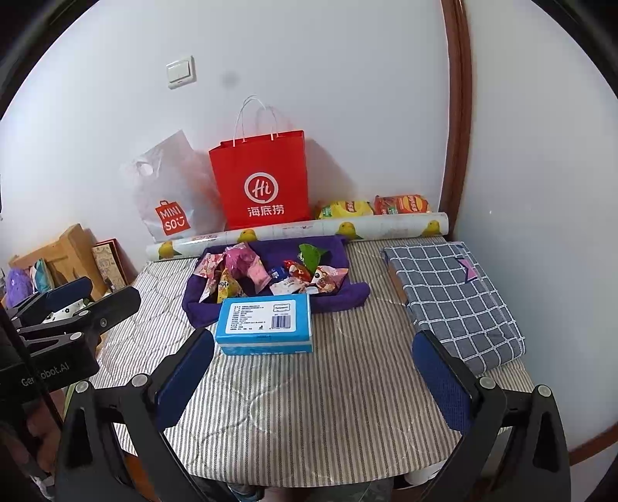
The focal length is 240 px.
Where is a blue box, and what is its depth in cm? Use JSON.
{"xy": [265, 323], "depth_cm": 35.9}
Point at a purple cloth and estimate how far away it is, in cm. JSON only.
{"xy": [340, 297], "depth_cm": 42.6}
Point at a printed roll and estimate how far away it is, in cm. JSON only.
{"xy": [301, 230], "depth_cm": 57.9}
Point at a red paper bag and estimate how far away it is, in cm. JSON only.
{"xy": [263, 182], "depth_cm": 54.3}
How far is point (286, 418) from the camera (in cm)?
28.9
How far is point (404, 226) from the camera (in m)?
0.59
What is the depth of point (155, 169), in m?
0.44
